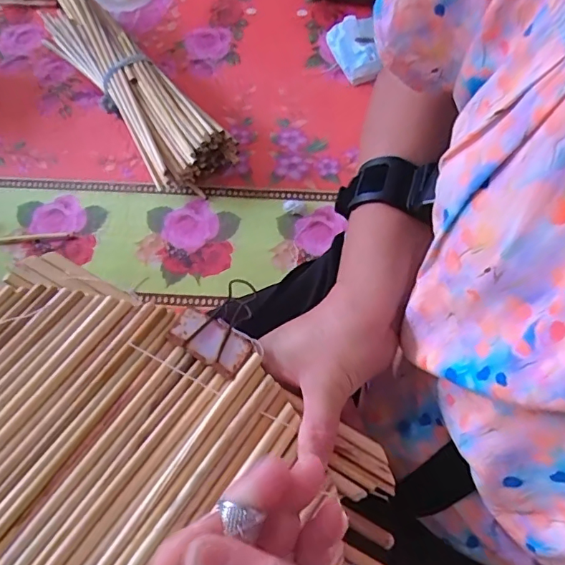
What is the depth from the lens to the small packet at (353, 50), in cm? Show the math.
Opposite edges: (347, 15), (360, 85)
Physical size across the line of sight ≈ 13.9 cm
Size in pixels = sqrt((360 - 347)^2 + (85 - 15)^2) = 71 px
Focal length ≈ 490 px
Distance from the camera = focal length * physical size / size in pixels = 490 * 13.9 / 71 = 95.9 cm
